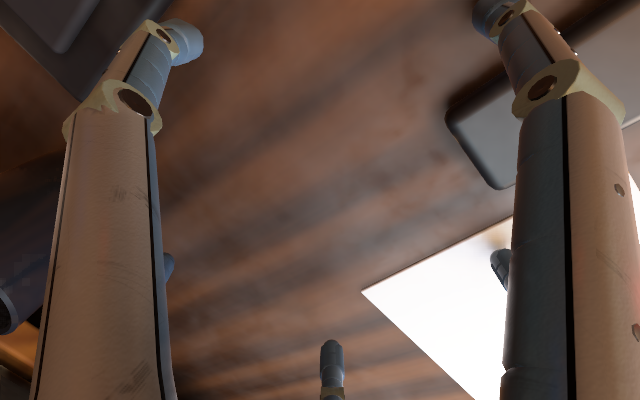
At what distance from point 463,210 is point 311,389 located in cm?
23.4

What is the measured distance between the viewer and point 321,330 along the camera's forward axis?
0.868 feet

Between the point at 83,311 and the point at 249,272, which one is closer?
the point at 83,311

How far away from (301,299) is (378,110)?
15.3cm

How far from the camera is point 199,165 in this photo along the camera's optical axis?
20.2 cm

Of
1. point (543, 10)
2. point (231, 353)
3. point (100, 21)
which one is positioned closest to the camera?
point (543, 10)

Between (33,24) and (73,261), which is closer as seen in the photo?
(73,261)

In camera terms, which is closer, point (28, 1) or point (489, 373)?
point (28, 1)

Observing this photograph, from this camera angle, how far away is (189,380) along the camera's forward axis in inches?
13.71

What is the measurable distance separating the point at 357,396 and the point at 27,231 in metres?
0.28

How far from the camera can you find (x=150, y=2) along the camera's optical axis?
147mm

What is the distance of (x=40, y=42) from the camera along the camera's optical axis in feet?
0.55

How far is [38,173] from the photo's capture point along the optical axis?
0.18 meters

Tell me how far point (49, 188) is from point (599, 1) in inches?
10.58

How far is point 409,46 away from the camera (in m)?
0.15

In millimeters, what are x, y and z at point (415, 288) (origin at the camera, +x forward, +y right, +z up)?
(219, 63, -59)

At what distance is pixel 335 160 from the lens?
0.602ft

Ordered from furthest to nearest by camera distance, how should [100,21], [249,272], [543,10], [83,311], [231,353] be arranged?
[231,353]
[249,272]
[100,21]
[543,10]
[83,311]

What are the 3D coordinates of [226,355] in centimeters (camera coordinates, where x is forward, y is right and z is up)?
(31.0, -8.8, -14.6)

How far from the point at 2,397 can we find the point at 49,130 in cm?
21.1

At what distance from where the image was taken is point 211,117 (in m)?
0.18

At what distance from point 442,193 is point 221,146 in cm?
12.8

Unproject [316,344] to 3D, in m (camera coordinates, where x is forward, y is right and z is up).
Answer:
(0.276, -0.003, -0.121)
